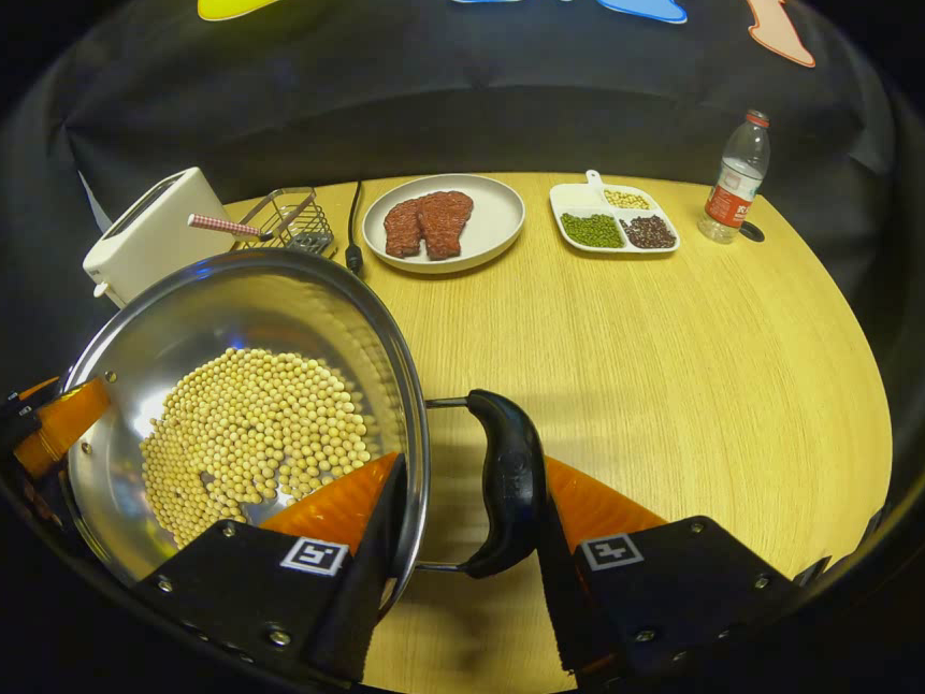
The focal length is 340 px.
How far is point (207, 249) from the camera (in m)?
0.39
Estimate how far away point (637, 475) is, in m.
0.22
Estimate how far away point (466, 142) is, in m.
0.47
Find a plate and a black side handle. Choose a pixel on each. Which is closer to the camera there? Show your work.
Plate: at (490, 233), depth ~ 41.4 cm
Black side handle: at (514, 464), depth ~ 10.3 cm
Depths: 10.3 < 41.4
Answer: black side handle
